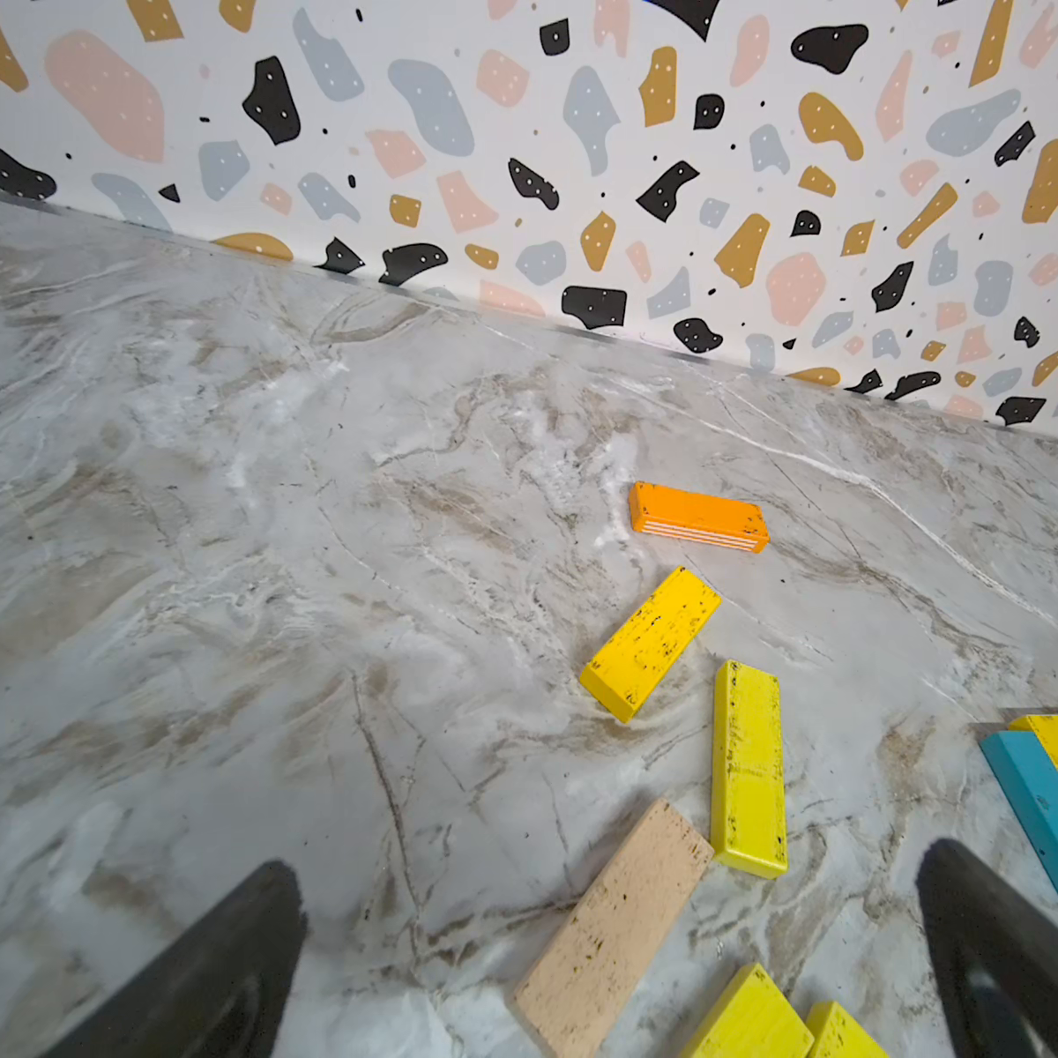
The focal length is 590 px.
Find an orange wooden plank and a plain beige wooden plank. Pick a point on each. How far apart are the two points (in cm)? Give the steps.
Orange wooden plank: pixel (671, 512), depth ≈ 35.4 cm
Plain beige wooden plank: pixel (577, 986), depth ≈ 19.7 cm
Offset across the image ≈ 16.4 cm
Depth offset = 35.4 - 19.7 = 15.7 cm
Total distance = √(offset across the image² + depth offset²) = √(16.4² + 15.7²) = 22.7 cm
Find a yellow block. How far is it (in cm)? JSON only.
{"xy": [636, 659], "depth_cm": 28.1}
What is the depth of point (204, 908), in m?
0.191
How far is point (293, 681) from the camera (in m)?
0.241
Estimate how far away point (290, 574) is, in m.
0.269
